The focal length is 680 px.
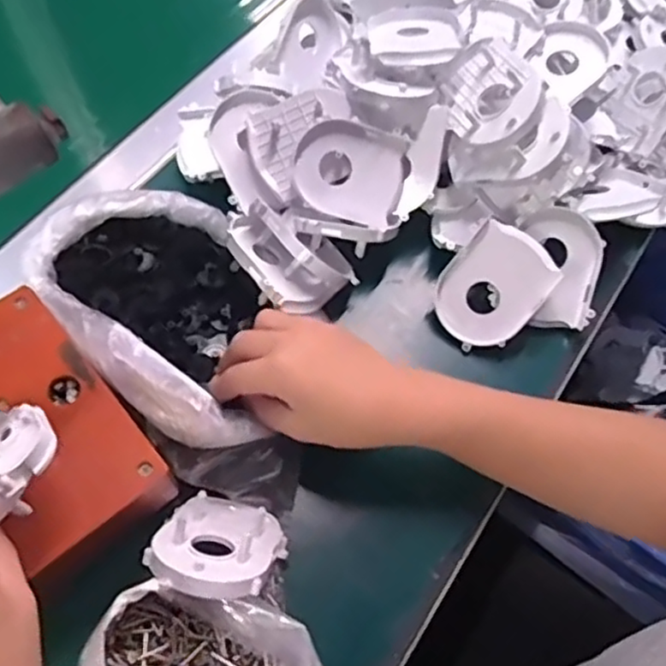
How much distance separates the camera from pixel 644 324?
91.6 cm

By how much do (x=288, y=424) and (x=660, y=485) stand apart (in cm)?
21.6

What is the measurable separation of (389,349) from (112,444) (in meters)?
0.20

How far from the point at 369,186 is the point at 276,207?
69mm

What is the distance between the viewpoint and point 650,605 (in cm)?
58.9

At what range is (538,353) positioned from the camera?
0.49 metres

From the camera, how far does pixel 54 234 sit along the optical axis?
44.6 cm

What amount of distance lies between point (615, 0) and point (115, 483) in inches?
22.84

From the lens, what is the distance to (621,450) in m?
0.40

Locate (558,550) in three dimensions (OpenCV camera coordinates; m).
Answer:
(0.201, 0.194, 0.608)

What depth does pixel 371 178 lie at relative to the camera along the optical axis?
484 millimetres

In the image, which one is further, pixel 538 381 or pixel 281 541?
pixel 538 381

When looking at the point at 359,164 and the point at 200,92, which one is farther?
the point at 200,92

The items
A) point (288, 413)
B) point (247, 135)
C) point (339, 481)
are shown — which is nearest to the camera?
point (288, 413)

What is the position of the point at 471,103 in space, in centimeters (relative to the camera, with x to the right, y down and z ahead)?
(9.6, -16.0, 47.5)

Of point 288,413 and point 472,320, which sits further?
point 472,320

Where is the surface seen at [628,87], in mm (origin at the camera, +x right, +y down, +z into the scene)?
(241, -200, 554)

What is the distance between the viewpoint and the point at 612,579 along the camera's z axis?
1.961 ft

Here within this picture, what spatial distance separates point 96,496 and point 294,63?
354 millimetres

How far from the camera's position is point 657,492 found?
391mm

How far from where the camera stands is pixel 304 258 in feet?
1.48

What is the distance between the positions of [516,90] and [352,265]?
0.16 metres

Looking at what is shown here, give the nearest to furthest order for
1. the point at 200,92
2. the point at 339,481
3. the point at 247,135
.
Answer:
the point at 339,481
the point at 247,135
the point at 200,92
